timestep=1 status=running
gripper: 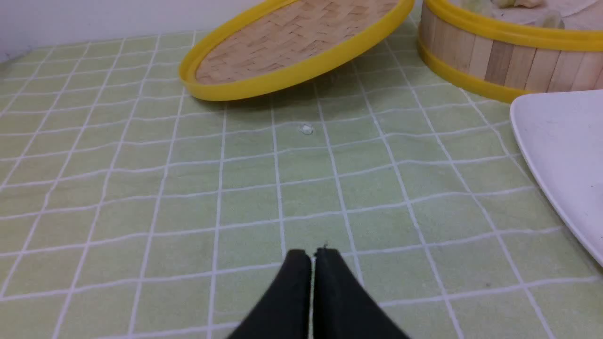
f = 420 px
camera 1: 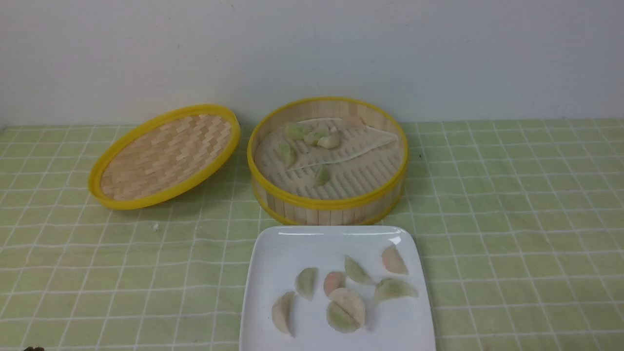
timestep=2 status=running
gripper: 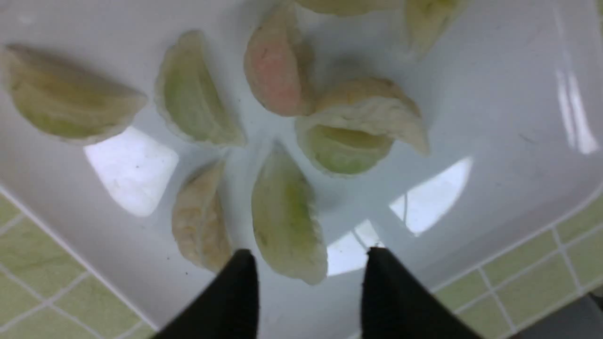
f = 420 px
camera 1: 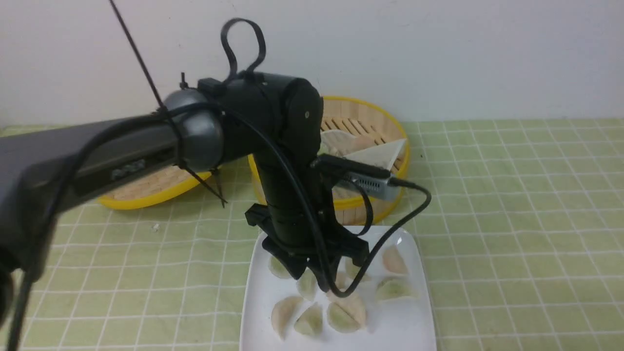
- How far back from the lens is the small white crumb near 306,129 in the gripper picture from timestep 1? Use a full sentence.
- In camera coordinates, the small white crumb near 306,129 in the gripper picture from timestep 1 has a depth of 38.7 cm.
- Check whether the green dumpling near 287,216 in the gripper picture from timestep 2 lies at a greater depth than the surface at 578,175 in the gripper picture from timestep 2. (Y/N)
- N
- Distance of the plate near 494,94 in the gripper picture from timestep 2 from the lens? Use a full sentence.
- The estimated depth of the plate near 494,94 in the gripper picture from timestep 2 from the camera is 19.8 cm.
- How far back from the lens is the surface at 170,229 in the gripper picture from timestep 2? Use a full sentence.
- The camera's distance to the surface at 170,229 in the gripper picture from timestep 2 comes out to 19.9 cm.
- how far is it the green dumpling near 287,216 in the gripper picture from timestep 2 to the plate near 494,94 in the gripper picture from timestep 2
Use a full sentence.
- Measured point to point, the green dumpling near 287,216 in the gripper picture from timestep 2 and the plate near 494,94 in the gripper picture from timestep 2 are 11.2 cm apart.
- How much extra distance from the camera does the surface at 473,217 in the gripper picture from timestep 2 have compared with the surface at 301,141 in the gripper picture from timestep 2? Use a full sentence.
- Taking the surface at 301,141 in the gripper picture from timestep 2 as the reference, the surface at 473,217 in the gripper picture from timestep 2 is farther away by 4.1 cm.
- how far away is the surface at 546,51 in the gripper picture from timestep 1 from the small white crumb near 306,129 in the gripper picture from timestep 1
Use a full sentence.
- Taking depth into account, the small white crumb near 306,129 in the gripper picture from timestep 1 and the surface at 546,51 in the gripper picture from timestep 1 are 20.9 cm apart.
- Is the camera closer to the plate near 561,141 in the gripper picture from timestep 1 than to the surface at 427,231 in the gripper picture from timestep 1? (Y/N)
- N
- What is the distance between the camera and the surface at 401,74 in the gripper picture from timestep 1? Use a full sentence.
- The surface at 401,74 in the gripper picture from timestep 1 is at a depth of 44.7 cm.
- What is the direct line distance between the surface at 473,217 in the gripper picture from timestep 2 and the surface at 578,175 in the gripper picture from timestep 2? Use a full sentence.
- The actual distance between the surface at 473,217 in the gripper picture from timestep 2 and the surface at 578,175 in the gripper picture from timestep 2 is close to 6.0 cm.
